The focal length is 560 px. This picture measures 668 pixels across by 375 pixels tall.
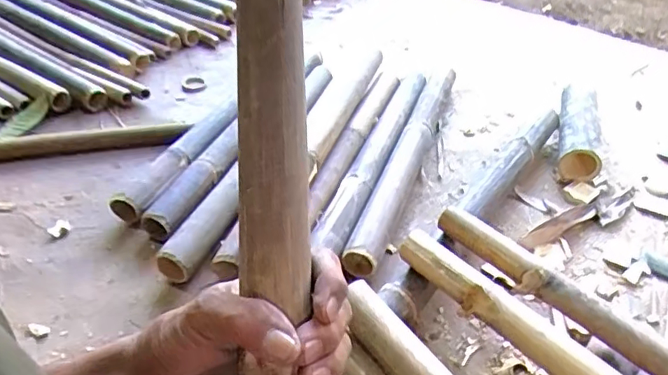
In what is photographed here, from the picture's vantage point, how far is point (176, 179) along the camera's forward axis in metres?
0.913

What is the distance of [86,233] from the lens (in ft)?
2.844

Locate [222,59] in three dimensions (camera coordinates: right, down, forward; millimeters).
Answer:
(-259, -296, 1293)

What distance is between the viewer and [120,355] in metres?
0.345

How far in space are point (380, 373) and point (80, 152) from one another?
698 millimetres

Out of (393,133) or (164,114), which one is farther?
(164,114)

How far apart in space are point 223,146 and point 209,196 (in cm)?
14.2

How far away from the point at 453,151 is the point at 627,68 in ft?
1.940

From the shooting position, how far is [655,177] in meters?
1.022

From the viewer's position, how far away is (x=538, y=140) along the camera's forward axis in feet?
3.408

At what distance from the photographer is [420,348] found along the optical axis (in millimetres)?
628

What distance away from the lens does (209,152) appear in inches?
38.06

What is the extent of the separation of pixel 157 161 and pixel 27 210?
0.215 metres

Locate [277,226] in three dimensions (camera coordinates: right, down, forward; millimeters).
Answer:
(-32, 22, 321)

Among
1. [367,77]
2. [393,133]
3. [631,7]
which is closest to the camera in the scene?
[393,133]

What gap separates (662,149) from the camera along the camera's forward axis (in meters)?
1.089

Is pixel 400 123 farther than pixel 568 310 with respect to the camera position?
Yes

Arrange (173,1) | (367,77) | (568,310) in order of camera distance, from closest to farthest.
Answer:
(568,310)
(367,77)
(173,1)

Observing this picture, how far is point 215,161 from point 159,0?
769 mm

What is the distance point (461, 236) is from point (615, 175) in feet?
1.383

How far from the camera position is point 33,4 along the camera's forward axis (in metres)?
1.371

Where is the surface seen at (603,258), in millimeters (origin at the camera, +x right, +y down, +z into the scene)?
(414, 109, 858)

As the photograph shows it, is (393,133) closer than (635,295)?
No
